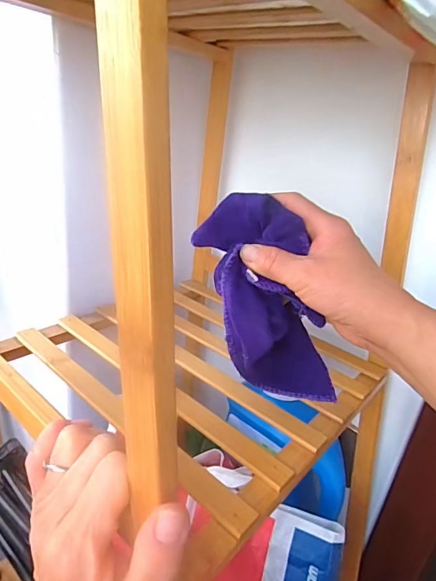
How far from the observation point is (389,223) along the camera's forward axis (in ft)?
1.254

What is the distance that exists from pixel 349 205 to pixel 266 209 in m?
0.183

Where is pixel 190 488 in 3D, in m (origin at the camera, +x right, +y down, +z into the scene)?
(-0.017, 0.125, 0.255)

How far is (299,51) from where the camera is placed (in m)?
0.424

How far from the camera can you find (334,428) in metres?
0.329

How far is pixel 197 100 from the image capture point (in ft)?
1.595

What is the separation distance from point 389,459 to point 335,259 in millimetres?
336

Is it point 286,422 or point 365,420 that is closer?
point 286,422

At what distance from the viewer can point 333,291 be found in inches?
9.89

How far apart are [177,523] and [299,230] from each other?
193 millimetres

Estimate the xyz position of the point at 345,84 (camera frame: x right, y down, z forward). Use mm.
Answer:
(127, -204, 399)

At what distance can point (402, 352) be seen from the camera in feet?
0.799

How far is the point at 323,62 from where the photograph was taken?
1.344ft

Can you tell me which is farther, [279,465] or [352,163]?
[352,163]

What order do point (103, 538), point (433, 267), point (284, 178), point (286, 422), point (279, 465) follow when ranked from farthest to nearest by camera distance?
point (284, 178)
point (433, 267)
point (286, 422)
point (279, 465)
point (103, 538)

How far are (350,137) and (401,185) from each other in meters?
0.083

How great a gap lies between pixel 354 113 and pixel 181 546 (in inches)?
15.65

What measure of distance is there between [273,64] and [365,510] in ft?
1.722

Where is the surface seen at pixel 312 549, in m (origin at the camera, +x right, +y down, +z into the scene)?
(0.088, 0.240, 0.373)

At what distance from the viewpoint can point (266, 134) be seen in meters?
0.485

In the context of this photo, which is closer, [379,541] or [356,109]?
[356,109]

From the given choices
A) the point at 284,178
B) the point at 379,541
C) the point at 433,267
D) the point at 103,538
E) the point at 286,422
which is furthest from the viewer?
the point at 379,541

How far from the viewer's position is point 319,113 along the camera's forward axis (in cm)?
43.2
